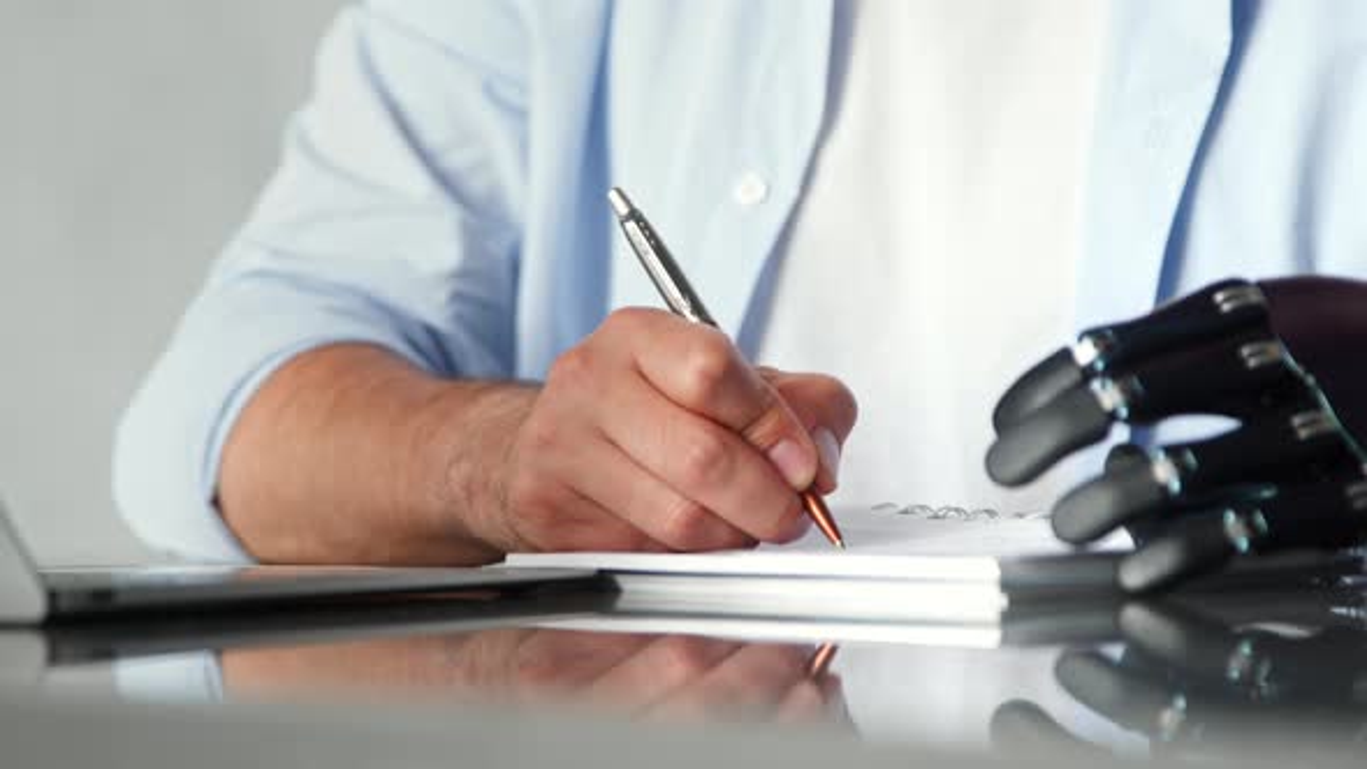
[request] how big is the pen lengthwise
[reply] 0.132 meters
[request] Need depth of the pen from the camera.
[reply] 0.847 meters
